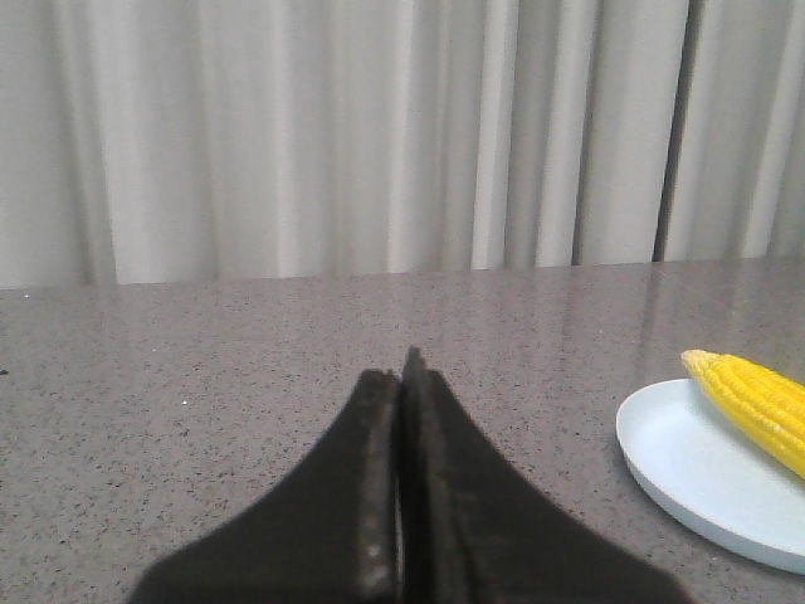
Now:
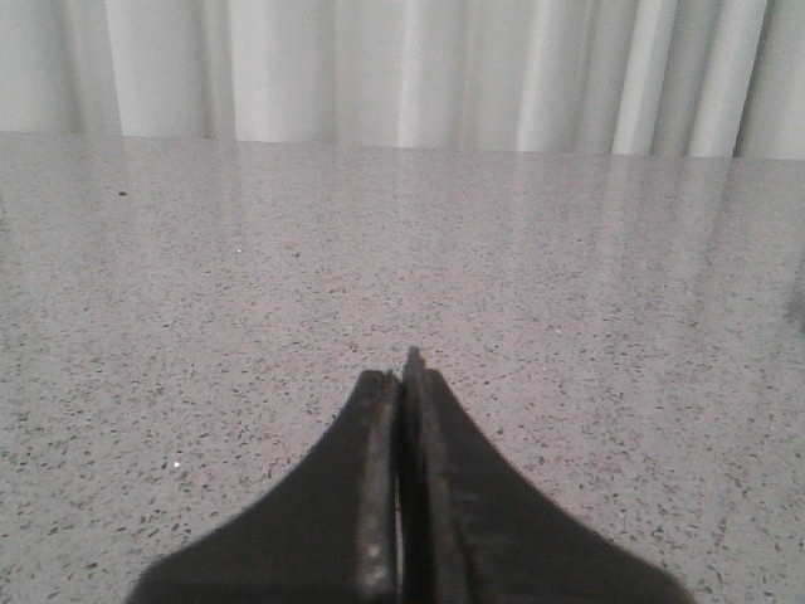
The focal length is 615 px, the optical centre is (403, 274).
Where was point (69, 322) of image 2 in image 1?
out of view
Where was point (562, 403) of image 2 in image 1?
hidden
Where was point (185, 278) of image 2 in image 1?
[78, 484]
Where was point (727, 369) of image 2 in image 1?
hidden
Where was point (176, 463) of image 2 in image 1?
out of view
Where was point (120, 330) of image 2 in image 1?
[20, 559]
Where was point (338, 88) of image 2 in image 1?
[219, 232]
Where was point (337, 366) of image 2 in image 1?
hidden
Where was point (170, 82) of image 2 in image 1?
[47, 239]
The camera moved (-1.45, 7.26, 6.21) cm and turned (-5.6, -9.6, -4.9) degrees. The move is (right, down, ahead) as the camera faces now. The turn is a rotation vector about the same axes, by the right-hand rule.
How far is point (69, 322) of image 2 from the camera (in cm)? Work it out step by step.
Match in image 1: out of view, so can't triangulate
Depth by eye ≈ 30.8 cm
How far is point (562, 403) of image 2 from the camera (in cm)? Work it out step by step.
Match in image 1: hidden, so can't triangulate
Depth by eye ≈ 25.8 cm
